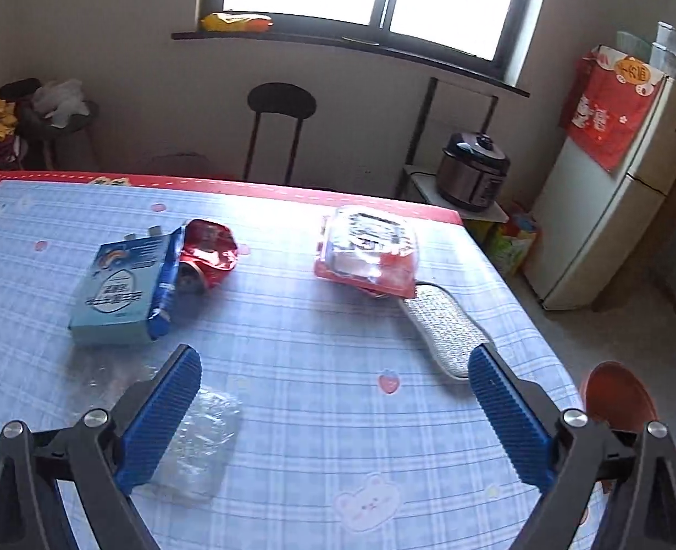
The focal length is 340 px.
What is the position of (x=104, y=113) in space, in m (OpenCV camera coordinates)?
(-0.951, -0.639, 1.010)

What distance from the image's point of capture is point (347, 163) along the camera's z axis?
57.19 inches

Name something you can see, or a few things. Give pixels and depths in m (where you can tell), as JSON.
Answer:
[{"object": "clear crumpled plastic wrapper", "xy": [198, 444]}, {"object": "blue checked table", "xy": [336, 342], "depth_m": 0.393}, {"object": "red crushed wrapper", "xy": [209, 254]}, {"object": "blue box", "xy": [124, 293], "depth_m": 0.317}, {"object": "black stool", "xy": [282, 100], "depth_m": 1.026}, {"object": "red-and-clear plastic pack", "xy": [369, 252]}]

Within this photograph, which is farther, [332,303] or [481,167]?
[481,167]

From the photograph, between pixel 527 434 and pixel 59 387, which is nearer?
pixel 527 434

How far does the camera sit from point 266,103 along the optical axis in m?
1.035

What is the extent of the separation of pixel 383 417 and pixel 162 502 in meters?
0.242

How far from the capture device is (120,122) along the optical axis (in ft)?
3.488

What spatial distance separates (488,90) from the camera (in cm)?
126.7

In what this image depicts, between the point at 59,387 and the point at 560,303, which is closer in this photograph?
the point at 59,387

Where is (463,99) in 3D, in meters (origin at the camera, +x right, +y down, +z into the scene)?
(0.562, -0.773, 1.290)

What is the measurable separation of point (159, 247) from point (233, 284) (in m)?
0.108

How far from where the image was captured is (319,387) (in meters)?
0.349

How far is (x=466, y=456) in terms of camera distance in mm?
310

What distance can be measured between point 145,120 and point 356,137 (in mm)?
894

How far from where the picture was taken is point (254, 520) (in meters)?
0.237

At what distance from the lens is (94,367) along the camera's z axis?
0.279m

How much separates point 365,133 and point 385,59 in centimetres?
33.9
